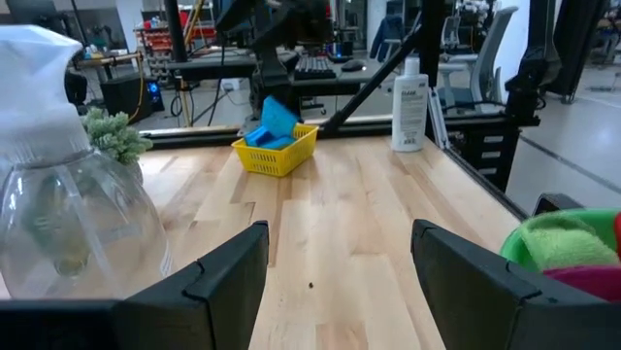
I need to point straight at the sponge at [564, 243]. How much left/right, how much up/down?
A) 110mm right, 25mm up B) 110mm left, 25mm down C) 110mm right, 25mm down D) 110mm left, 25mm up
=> C
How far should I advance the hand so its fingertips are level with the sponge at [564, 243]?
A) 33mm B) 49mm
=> A
